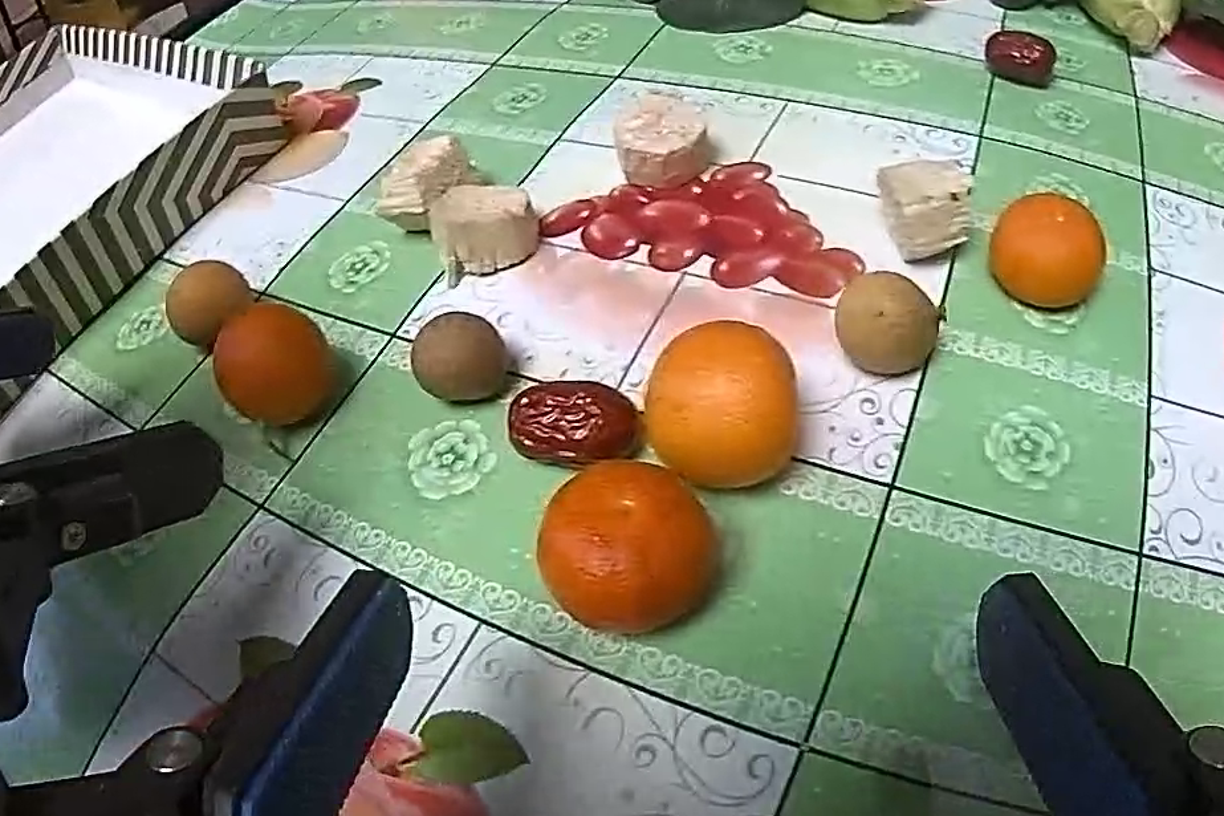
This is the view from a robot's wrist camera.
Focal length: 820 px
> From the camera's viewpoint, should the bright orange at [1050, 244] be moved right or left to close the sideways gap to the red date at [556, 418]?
left
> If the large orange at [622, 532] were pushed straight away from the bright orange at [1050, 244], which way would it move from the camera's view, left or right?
left
